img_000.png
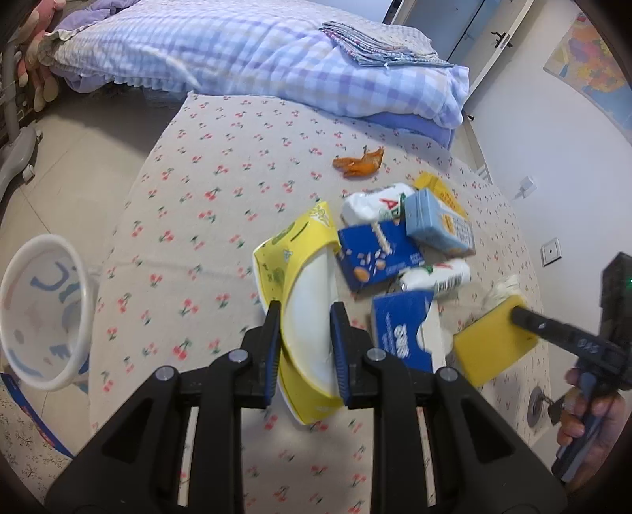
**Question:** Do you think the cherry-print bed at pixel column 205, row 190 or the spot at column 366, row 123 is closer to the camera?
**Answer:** The cherry-print bed at pixel column 205, row 190, I think.

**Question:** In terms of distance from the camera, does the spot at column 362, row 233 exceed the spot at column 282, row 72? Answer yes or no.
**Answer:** no

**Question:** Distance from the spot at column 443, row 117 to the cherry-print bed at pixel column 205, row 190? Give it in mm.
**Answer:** Around 384 millimetres.

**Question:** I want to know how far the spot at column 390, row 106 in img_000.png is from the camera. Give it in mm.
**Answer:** Depth: 323 millimetres.

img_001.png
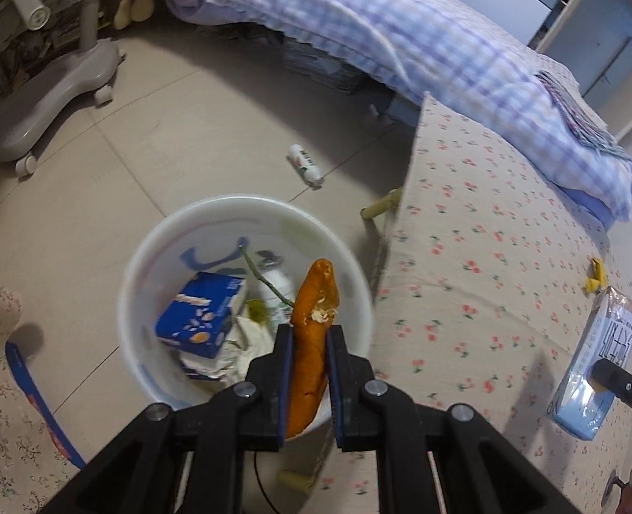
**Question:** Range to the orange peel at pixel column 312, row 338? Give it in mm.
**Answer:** The depth is 110 millimetres.

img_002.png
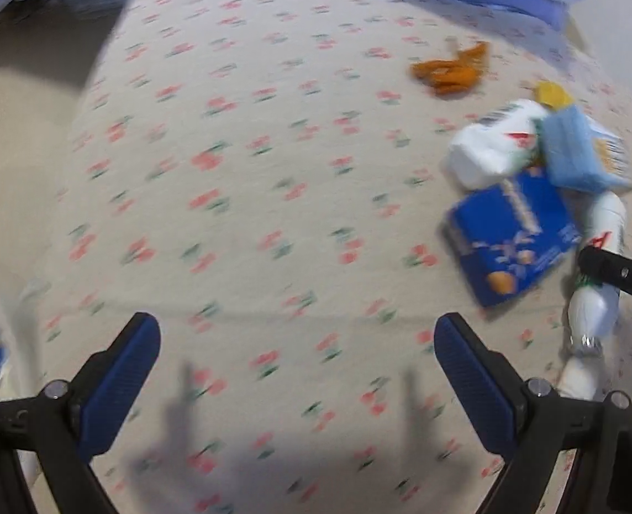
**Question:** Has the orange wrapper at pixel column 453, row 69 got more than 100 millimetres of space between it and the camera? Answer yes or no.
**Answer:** yes

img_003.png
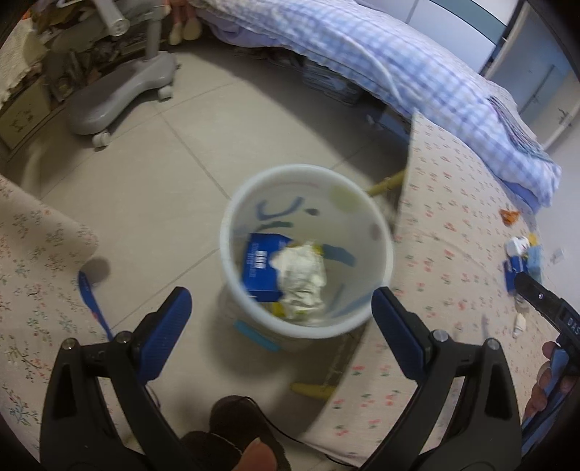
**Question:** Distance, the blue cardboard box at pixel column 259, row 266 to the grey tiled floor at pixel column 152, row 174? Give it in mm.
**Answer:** It's about 488 millimetres.

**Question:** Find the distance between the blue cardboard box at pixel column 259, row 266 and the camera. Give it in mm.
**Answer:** It's roughly 289 millimetres from the lens.

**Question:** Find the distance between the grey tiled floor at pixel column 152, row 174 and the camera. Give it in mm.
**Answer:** Depth: 562 millimetres.

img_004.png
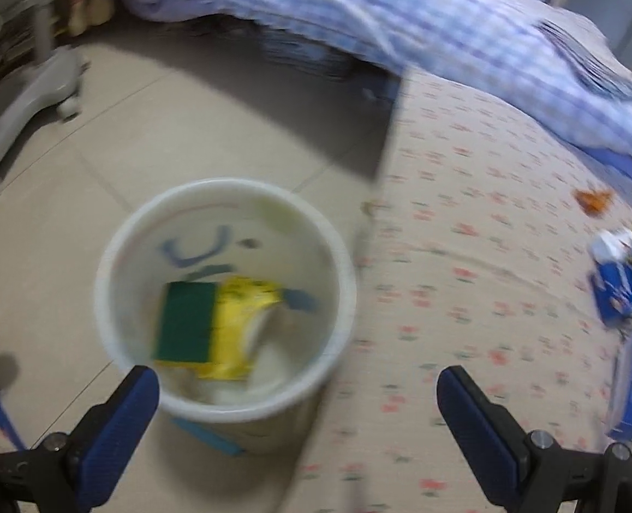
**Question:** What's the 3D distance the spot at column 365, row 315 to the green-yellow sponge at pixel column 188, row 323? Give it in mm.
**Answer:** I get 172 millimetres.

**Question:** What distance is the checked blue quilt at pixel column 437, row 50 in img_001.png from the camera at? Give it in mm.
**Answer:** That's 390 millimetres.

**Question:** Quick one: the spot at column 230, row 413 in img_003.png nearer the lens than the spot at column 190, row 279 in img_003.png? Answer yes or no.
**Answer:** yes

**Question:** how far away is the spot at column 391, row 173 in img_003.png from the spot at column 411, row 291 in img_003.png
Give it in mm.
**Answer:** About 631 millimetres apart.

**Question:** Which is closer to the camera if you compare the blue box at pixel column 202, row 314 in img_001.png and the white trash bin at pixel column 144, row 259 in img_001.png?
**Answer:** I'd say the white trash bin.

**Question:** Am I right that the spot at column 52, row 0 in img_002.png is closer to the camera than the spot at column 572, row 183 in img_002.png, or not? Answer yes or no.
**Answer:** no

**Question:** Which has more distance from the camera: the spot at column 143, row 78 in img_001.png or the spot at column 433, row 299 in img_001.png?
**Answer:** It would be the spot at column 143, row 78 in img_001.png.

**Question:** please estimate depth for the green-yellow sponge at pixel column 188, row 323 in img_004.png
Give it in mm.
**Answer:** Depth: 299 millimetres.

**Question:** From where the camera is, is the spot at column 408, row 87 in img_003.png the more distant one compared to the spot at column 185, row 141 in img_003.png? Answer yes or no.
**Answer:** no

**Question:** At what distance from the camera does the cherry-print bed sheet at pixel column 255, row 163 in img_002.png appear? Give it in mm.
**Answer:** It's 181 millimetres away.

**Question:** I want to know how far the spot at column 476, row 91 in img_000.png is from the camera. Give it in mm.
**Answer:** About 1476 millimetres from the camera.

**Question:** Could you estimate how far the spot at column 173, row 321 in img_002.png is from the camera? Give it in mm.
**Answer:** Looks like 153 millimetres.

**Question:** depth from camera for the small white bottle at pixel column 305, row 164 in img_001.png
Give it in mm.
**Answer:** About 644 millimetres.

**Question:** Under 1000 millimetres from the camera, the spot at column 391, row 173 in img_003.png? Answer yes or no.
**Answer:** yes

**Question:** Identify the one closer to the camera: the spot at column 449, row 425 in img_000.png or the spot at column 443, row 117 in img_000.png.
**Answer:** The spot at column 449, row 425 in img_000.png, I think.

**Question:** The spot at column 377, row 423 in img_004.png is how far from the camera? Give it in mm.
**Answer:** The depth is 188 millimetres.

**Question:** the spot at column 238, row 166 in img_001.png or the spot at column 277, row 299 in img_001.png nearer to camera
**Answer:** The spot at column 277, row 299 in img_001.png is closer.

